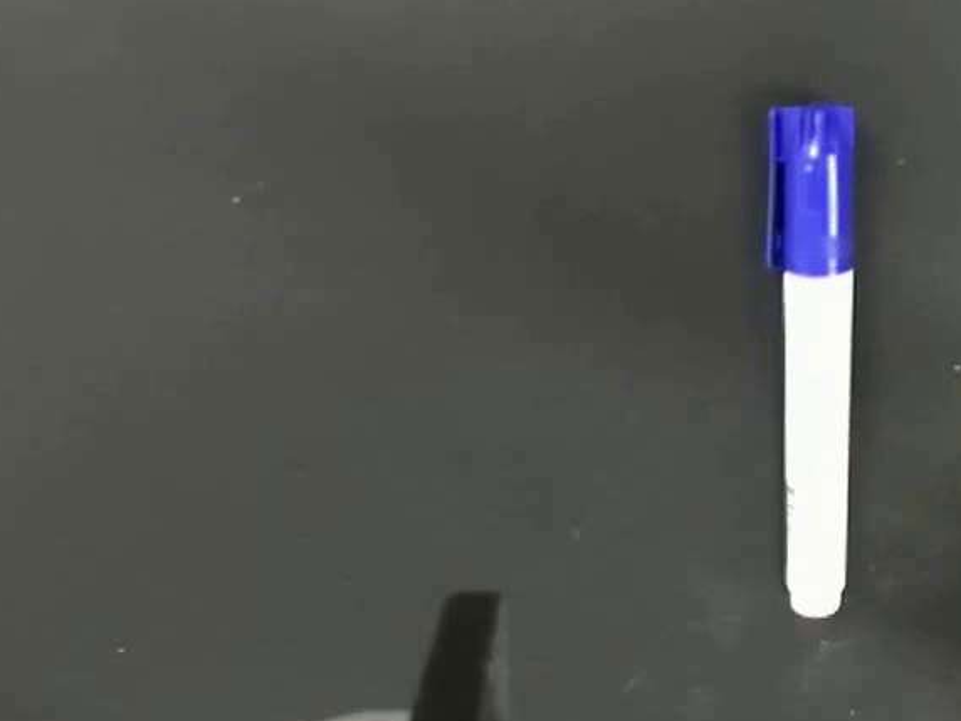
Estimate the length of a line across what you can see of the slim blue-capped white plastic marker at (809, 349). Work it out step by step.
True span ≈ 13.2 cm
Edges: (807, 616), (812, 105)
Span in pixels = sqrt((812 - 807)^2 + (616 - 105)^2) = 511 px
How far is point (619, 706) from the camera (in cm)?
36.3
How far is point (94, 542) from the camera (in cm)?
34.9
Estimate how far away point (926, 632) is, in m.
0.344
